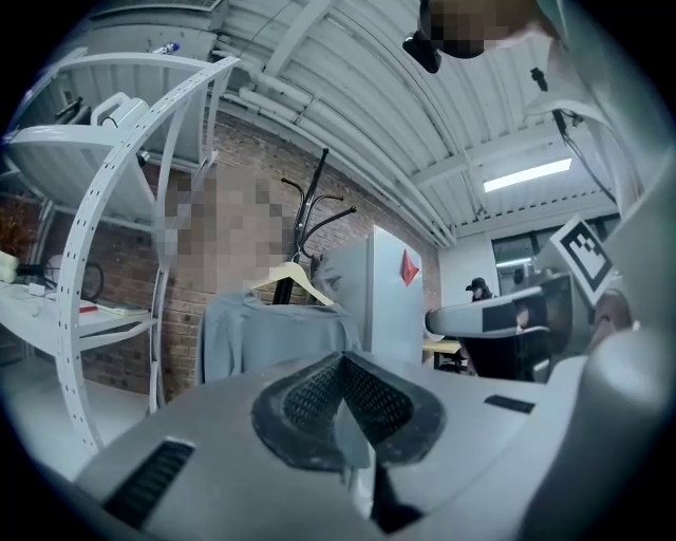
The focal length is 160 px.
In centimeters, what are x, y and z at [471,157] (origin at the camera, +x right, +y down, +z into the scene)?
(143.9, -127.9, 122.3)

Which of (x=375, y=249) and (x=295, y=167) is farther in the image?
(x=295, y=167)

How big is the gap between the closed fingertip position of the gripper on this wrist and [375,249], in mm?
602

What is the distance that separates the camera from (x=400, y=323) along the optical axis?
2.394ft

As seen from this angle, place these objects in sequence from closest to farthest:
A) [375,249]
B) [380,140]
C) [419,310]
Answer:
[375,249]
[419,310]
[380,140]

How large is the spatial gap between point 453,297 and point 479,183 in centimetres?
215.4

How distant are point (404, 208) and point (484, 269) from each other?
82.55 inches

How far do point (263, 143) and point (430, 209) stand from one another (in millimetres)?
2109

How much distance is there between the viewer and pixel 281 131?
109.2 cm

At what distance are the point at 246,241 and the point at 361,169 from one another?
1.29m

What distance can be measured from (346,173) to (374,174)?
0.988 feet

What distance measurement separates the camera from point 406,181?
152.6 cm

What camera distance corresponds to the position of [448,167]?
1464mm

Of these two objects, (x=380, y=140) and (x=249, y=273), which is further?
(x=380, y=140)

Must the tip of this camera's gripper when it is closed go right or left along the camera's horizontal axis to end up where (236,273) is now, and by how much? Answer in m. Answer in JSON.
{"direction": "left", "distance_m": 0.621}

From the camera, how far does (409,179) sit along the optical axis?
1857mm

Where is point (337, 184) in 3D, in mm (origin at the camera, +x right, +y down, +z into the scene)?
(-33, -896, 1468)

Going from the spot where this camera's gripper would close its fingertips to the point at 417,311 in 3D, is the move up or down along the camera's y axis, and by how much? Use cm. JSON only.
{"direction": "down", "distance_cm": 16.3}

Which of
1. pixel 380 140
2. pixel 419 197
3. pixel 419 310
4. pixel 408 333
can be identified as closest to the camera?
pixel 408 333

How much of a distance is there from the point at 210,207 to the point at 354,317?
3.375 ft

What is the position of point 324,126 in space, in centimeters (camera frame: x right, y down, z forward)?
(-13.8, -127.7, 108.1)

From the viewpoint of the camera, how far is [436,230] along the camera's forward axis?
7.960 feet

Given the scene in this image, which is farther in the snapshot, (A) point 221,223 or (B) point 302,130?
(B) point 302,130

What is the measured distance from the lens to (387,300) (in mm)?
679

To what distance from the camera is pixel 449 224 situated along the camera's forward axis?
2.78 m

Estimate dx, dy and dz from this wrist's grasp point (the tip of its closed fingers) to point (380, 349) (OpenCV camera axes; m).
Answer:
(0.157, 0.258, 0.501)

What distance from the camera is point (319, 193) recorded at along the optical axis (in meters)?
1.31
